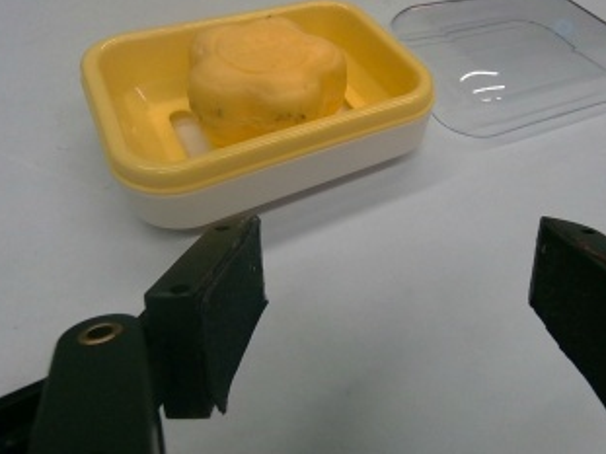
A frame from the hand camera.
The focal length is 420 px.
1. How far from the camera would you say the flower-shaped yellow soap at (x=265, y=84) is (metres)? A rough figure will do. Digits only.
0.15
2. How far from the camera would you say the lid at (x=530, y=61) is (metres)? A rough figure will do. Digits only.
0.26
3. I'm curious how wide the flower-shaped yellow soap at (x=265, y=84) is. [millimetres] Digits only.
61
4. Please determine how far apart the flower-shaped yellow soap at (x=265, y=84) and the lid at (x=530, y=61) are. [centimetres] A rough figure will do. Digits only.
19
